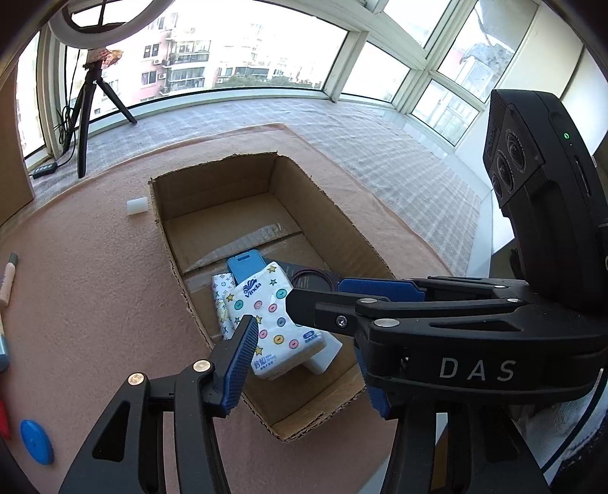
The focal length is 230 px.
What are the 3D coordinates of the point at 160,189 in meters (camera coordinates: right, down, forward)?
(-0.152, -0.074, 0.205)

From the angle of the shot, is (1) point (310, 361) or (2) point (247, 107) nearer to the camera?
(1) point (310, 361)

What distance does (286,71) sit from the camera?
1.908 feet

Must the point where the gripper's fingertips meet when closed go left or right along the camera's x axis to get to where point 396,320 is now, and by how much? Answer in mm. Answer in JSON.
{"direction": "right", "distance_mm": 26}

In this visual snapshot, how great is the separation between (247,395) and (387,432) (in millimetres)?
151

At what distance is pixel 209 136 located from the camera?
1.215 ft

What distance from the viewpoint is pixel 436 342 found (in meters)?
0.047

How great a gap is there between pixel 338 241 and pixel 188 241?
166 millimetres

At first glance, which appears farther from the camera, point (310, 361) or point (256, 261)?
point (256, 261)

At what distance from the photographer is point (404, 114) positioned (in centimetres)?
121.4

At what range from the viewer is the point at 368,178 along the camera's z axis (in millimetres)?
456

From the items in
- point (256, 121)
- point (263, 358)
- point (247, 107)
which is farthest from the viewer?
point (247, 107)

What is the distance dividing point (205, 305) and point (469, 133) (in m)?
1.570

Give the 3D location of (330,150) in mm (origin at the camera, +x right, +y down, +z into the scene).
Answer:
(56, -238, 476)

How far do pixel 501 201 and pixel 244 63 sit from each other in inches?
27.28

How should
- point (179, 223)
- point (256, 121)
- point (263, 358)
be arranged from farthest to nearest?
point (256, 121), point (179, 223), point (263, 358)

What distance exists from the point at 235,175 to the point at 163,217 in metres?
0.101

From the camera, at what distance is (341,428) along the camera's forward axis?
178mm

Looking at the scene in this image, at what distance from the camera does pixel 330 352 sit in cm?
19.0

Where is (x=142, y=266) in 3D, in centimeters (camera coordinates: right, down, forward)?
(-17.3, 0.8, 20.5)

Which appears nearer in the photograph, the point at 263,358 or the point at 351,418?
the point at 263,358

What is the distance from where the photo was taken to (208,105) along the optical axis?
46.3 centimetres

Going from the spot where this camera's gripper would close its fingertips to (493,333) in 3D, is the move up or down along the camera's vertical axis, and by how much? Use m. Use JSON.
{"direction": "up", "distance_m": 0.017}

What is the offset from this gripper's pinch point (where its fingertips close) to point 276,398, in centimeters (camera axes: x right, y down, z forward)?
(-2.5, 8.7, 4.7)

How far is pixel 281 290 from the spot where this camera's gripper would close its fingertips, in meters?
0.048

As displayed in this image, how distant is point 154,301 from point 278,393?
0.476ft

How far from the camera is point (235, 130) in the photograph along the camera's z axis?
16.01 inches
